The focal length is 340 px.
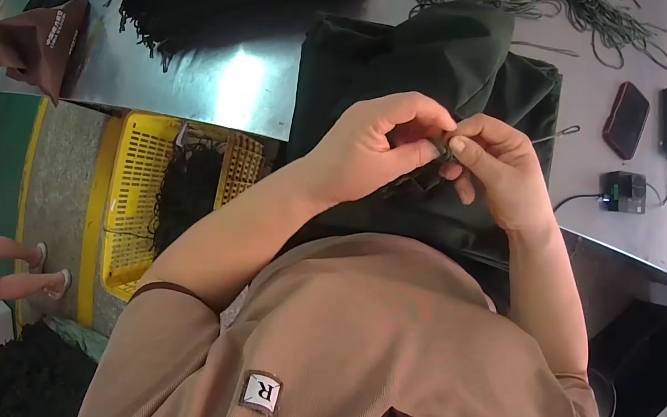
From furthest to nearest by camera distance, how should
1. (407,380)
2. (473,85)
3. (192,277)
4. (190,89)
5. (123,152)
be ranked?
(123,152), (190,89), (473,85), (192,277), (407,380)

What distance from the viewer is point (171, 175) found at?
1.137m

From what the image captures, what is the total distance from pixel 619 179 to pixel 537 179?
1.114 ft

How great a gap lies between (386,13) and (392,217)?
35.8 cm

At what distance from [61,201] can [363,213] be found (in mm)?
1560

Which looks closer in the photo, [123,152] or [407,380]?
[407,380]

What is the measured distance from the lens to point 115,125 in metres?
1.245

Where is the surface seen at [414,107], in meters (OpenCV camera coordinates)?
(0.063, -0.080, 0.257)

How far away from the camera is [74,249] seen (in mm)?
1267

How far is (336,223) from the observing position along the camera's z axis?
52.7 cm

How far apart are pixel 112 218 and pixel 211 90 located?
2.181 ft

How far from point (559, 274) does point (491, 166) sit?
127mm

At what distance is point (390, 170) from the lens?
0.281 metres

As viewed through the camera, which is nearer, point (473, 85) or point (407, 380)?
point (407, 380)

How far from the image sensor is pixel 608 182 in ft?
1.498

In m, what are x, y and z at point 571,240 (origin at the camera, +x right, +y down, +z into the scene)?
(0.771, 0.094, 0.911)

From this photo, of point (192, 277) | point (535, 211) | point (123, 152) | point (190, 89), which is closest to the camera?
point (535, 211)

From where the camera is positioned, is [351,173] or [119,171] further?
[119,171]

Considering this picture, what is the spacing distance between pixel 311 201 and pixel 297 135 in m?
0.223

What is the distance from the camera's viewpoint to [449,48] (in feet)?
1.121

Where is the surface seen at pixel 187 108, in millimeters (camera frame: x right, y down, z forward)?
(-259, -180, 553)

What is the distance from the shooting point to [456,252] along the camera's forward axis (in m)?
0.498

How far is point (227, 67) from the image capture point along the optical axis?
0.556m
